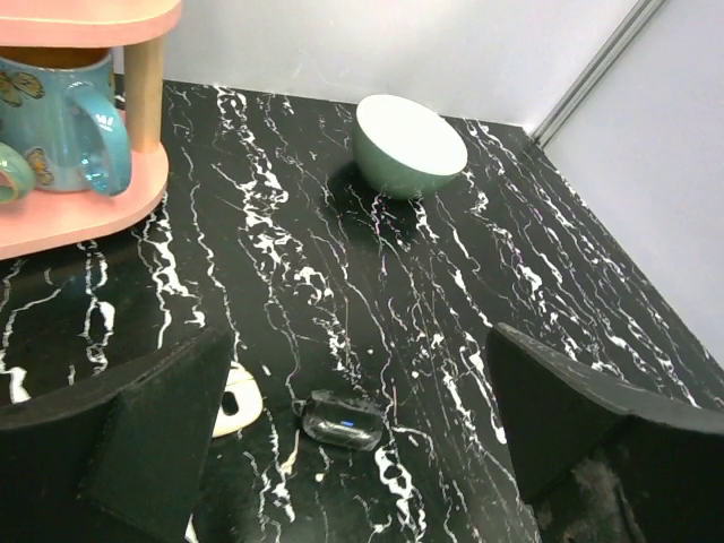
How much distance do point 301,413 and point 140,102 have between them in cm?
30.3

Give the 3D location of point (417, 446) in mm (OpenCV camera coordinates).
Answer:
(47, 148, 380)

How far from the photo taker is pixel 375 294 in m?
0.467

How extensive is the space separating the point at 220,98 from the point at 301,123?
11.0cm

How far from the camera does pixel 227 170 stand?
49.8cm

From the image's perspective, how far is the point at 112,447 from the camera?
79 mm

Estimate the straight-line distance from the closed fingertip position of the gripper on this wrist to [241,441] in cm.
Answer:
22.6

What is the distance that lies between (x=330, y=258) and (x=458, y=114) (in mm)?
479

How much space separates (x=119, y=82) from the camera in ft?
1.701

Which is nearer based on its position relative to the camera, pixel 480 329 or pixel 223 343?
pixel 223 343

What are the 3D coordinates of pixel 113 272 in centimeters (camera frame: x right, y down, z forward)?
(-21.2, -0.3, 37.1)

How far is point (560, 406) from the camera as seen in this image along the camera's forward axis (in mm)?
94

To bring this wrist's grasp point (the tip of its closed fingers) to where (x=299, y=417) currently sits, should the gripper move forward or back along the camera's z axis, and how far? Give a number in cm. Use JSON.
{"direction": "forward", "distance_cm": 20.7}

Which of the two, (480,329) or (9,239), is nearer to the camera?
(9,239)

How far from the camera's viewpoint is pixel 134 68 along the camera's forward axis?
0.362 metres

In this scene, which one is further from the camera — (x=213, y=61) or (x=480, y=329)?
(x=213, y=61)

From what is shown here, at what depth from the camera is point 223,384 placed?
5.54 inches

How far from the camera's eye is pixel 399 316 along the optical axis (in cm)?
46.3

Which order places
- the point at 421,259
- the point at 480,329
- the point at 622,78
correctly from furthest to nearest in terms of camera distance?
the point at 622,78, the point at 421,259, the point at 480,329

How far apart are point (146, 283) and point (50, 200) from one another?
0.323ft

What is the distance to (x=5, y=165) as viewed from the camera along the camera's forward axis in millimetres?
285

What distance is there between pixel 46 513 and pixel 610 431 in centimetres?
9.1

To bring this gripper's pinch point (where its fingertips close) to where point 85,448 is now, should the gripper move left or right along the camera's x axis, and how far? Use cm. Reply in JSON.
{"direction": "left", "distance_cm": 4.4}

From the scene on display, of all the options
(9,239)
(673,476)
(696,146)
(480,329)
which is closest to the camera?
(673,476)

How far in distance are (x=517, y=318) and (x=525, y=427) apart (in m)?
0.438

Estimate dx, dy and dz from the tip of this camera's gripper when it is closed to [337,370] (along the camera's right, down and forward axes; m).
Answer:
(-0.021, 0.066, 0.247)

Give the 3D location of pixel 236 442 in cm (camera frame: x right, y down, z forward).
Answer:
(-9.4, 12.4, 32.6)
